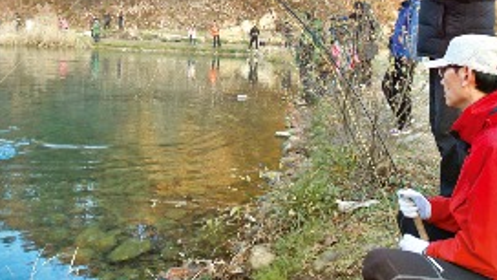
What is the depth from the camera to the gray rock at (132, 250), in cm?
508.2
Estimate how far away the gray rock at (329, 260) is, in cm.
390.0
